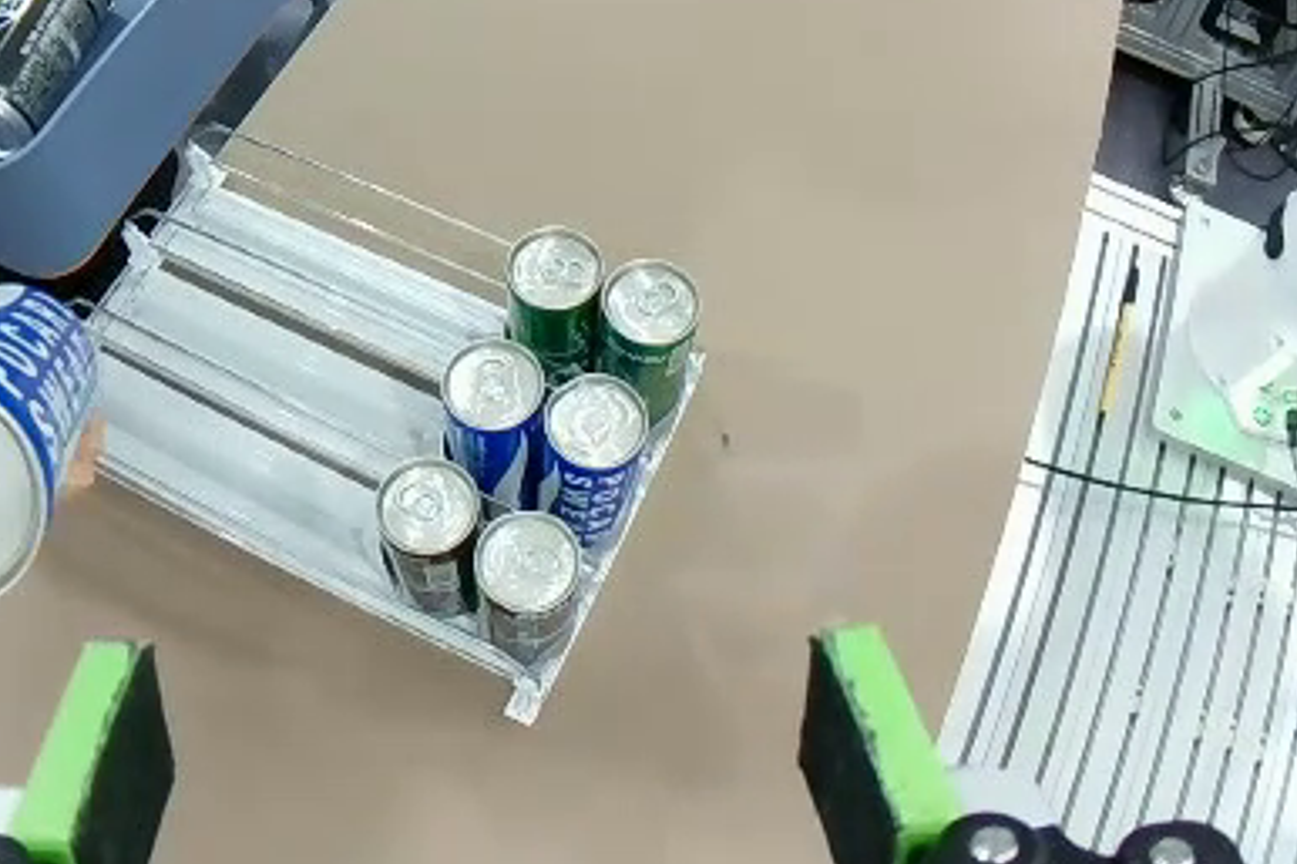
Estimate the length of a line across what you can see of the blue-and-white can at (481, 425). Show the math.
Physical size ≈ 4.5 cm
Endpoints: (448, 425), (539, 425)
Size in the image = 539 - 448 = 91 px
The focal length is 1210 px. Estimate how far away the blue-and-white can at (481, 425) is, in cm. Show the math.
Distance = focal length · physical size / size in the image = 1210 · 4.5 / 91 = 59.8 cm
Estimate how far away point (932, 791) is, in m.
0.111
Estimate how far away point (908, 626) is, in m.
0.672
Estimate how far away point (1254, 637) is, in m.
0.780
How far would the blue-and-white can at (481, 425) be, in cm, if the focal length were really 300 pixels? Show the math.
Distance = focal length · physical size / size in the image = 300 · 4.5 / 91 = 14.8 cm
